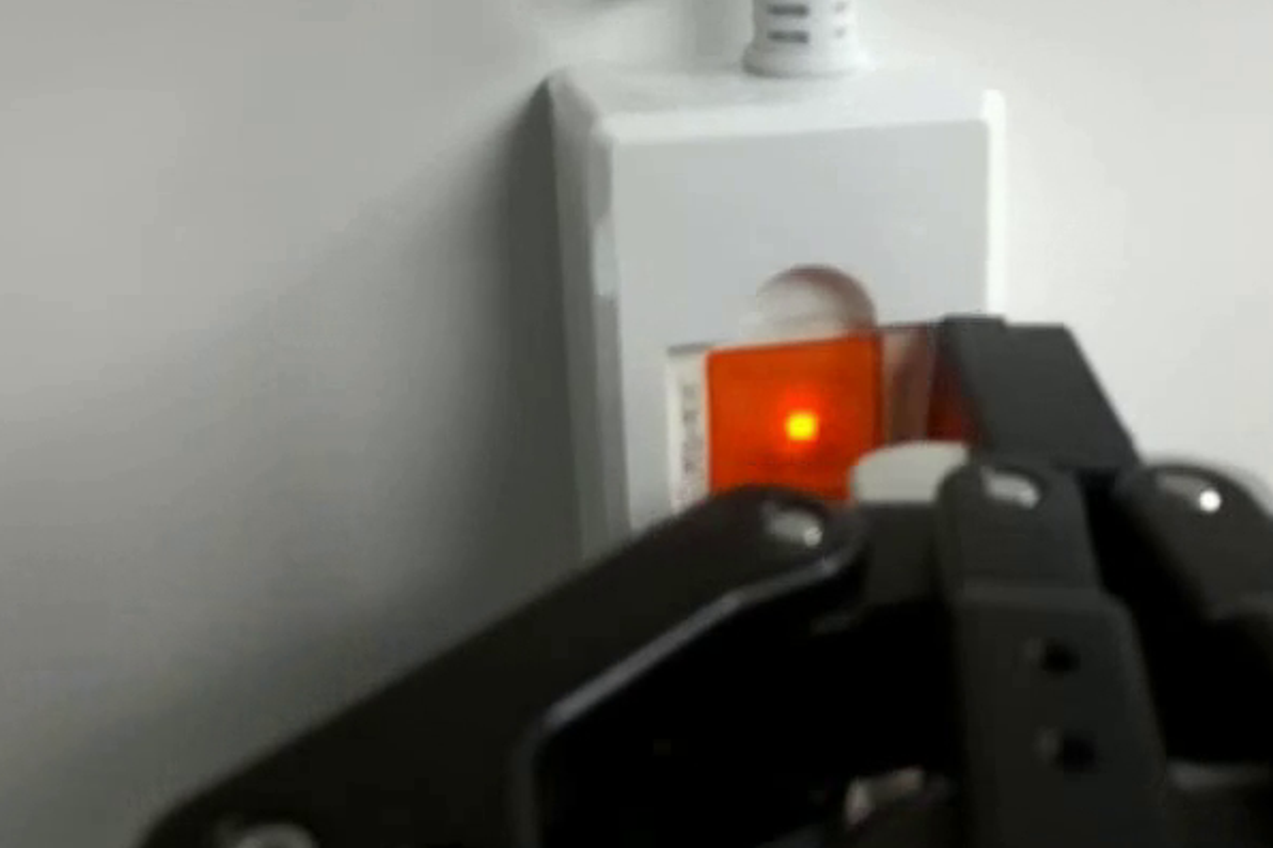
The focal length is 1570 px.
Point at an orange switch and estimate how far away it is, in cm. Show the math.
Location: (793, 396)
Edge pixels: (711, 420), (882, 416)
Size in pixels = sqrt((882 - 711)**2 + (420 - 416)**2) = 171 px
Actual size ~ 2.1 cm
Distance = focal length * actual size / size in pixels = 1570 * 2.1 / 171 = 19.3 cm
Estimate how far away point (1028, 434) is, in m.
0.140
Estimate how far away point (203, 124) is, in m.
0.194
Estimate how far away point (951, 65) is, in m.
0.213
